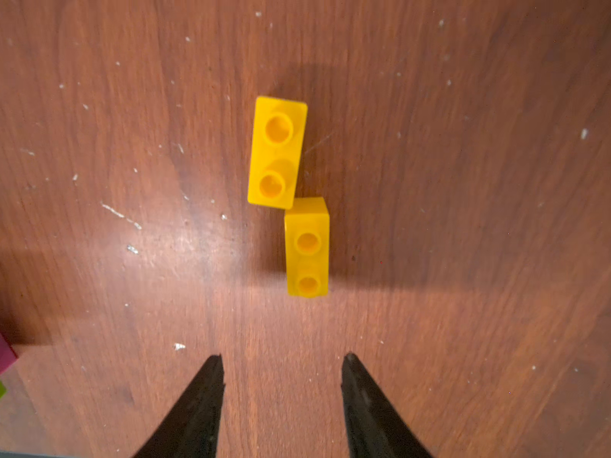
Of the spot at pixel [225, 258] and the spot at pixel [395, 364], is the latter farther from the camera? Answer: yes
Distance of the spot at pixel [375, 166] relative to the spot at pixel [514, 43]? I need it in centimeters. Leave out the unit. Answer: 5.6
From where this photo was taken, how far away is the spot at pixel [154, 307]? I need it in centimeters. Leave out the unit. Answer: 12.2
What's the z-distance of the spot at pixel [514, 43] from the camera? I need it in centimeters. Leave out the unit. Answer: 9.0
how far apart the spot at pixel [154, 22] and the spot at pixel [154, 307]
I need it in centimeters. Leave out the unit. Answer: 11.2
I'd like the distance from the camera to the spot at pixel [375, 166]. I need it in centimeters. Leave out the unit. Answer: 10.2
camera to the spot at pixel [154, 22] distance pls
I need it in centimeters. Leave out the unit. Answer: 8.1
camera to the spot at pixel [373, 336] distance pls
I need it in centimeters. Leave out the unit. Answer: 13.4
